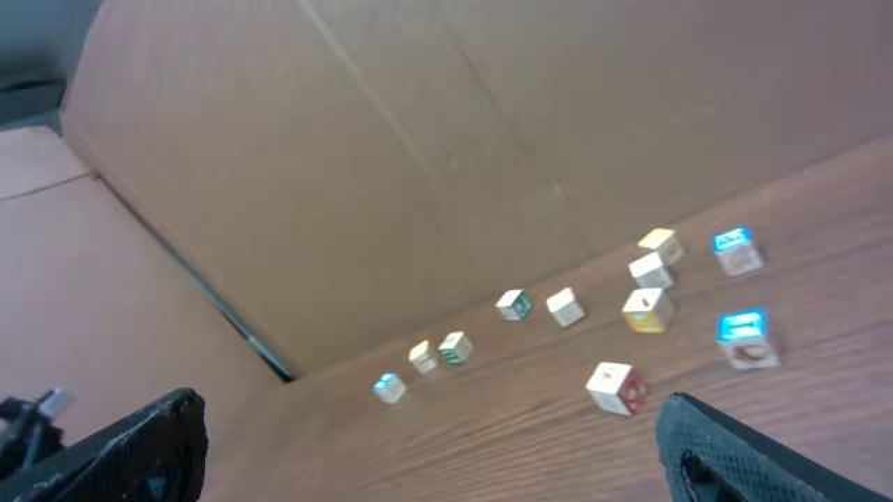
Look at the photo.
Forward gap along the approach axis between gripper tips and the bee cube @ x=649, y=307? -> Approx. 28.6 cm.
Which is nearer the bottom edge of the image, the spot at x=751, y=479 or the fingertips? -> The spot at x=751, y=479 is nearer the bottom of the image than the fingertips.
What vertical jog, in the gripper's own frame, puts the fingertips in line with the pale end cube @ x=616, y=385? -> The gripper should go 18.1 cm down.
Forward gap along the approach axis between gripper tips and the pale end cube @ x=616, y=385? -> Approx. 21.6 cm.
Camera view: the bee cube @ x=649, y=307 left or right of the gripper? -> Right for the bee cube @ x=649, y=307.
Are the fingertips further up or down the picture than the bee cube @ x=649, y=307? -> The fingertips are further down in the picture.
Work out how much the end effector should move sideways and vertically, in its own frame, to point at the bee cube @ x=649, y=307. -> The gripper should go 18.9 cm right and 15.0 cm down.
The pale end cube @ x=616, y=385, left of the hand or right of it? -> Right for the pale end cube @ x=616, y=385.
